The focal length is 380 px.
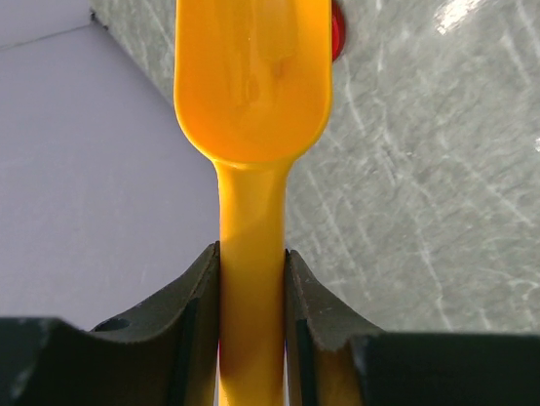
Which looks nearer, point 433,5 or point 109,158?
point 433,5

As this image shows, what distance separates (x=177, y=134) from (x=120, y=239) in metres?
0.186

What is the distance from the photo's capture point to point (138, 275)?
0.495m

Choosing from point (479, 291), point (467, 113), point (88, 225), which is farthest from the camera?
point (88, 225)

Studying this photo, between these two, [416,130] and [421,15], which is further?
[416,130]

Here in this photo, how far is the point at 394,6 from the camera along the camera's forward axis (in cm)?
26.6

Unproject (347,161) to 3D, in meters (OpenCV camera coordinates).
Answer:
(0.076, -0.041, 0.376)

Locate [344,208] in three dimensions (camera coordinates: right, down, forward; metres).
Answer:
(0.082, 0.006, 0.418)

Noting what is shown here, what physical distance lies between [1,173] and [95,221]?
0.126 meters

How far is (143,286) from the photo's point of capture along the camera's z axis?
492mm

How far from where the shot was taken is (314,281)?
108 mm

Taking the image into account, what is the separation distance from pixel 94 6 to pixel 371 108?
1.457 ft

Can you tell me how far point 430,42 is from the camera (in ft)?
0.863

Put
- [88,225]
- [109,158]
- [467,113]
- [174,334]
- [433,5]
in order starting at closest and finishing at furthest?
[174,334]
[433,5]
[467,113]
[88,225]
[109,158]

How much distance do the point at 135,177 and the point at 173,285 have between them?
473 millimetres

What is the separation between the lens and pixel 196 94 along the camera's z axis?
12.6 cm

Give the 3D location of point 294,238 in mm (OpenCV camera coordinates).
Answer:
(34, 48, 519)

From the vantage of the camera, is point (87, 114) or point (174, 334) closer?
point (174, 334)

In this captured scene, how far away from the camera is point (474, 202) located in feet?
1.006

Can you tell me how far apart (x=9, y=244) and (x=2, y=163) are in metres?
0.107

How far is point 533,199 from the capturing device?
0.273 metres

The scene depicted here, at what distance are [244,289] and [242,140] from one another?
0.049 metres

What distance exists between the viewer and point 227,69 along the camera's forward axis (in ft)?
0.411
